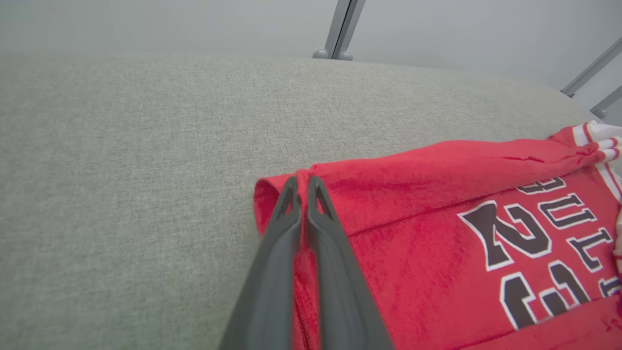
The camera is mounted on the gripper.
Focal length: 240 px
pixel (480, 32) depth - 64.1cm
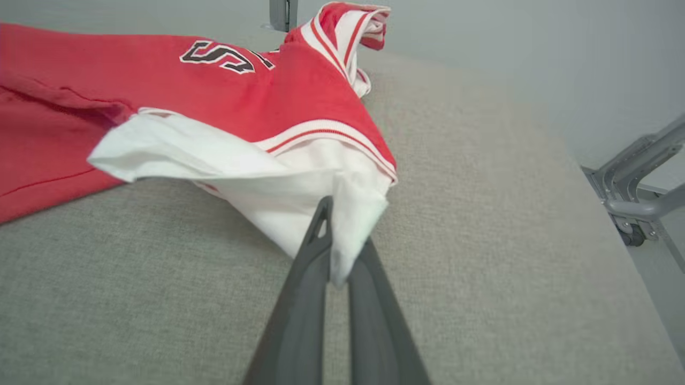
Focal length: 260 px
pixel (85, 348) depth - 12.1cm
